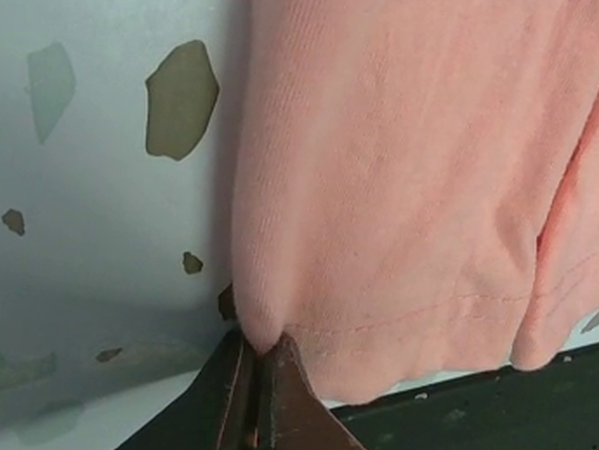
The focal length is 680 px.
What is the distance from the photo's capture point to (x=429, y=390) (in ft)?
0.663

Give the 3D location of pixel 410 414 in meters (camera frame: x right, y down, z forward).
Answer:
(0.033, 0.057, 0.202)

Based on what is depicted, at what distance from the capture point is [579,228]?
16.7 centimetres

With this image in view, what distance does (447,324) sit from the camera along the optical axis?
0.536 feet

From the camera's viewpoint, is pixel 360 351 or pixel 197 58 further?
pixel 360 351

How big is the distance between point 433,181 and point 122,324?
0.220ft

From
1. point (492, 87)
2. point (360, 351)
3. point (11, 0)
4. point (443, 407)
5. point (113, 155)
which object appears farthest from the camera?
point (443, 407)

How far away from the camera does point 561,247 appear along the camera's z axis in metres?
0.166

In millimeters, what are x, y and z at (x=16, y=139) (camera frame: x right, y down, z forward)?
(-41, -12, 99)

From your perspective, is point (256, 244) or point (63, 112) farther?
point (256, 244)

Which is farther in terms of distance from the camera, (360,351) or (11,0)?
(360,351)

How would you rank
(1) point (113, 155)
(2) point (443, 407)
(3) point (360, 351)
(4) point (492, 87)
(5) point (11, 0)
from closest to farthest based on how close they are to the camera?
(5) point (11, 0) < (1) point (113, 155) < (4) point (492, 87) < (3) point (360, 351) < (2) point (443, 407)

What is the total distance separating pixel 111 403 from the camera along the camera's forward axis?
0.466ft

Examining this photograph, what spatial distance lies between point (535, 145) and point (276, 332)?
68mm

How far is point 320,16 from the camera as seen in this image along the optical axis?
3.93 inches

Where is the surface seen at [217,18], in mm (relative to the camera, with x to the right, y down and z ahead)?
(-12, -31, 102)

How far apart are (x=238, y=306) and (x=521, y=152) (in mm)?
69

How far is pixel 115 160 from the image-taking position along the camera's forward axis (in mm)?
108

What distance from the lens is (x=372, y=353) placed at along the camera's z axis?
0.154m

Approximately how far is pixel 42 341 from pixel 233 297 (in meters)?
0.038

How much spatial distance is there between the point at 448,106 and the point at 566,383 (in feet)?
0.514

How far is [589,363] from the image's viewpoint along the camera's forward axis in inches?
9.65

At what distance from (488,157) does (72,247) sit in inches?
3.29
